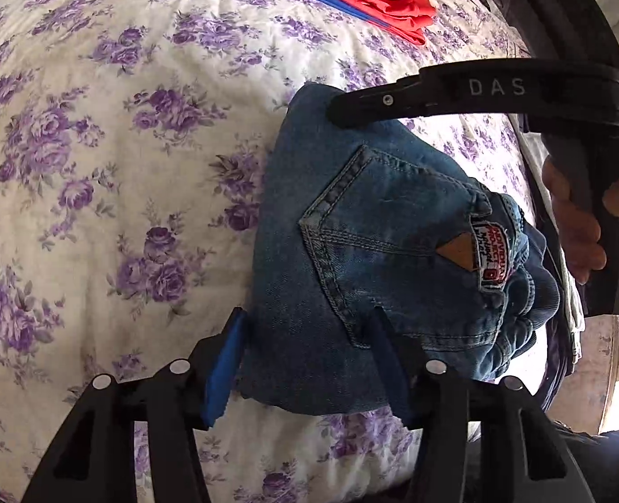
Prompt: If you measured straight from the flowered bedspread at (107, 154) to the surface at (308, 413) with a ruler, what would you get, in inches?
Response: 6.6in

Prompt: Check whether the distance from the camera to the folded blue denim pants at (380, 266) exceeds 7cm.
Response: yes

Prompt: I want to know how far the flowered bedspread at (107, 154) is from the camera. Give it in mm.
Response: 114mm

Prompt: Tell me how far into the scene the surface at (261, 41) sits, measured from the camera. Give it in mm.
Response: 179mm

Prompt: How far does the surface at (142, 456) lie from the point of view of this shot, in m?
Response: 0.091m

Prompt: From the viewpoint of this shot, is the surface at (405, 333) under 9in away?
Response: yes

